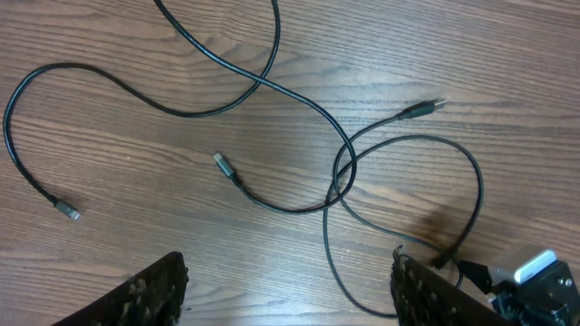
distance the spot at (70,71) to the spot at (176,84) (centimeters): 11.5
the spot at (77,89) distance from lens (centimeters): 31.6
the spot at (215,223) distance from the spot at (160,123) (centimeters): 12.7
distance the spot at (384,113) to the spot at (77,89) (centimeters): 33.4
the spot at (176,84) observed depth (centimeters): 31.4
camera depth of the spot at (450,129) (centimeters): 32.1
